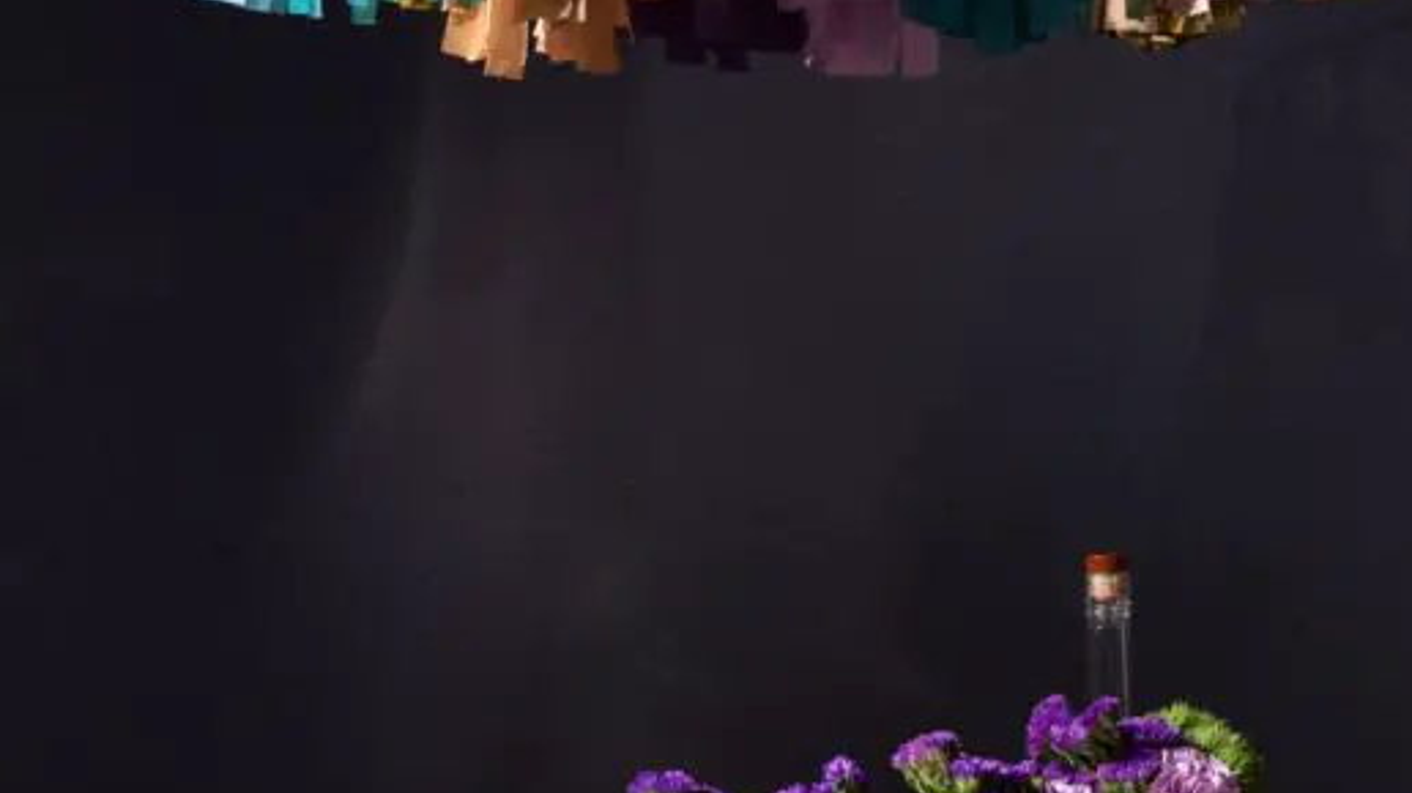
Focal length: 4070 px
Measured from the camera, the glass bottle is two hundred eighty-five centimetres away.
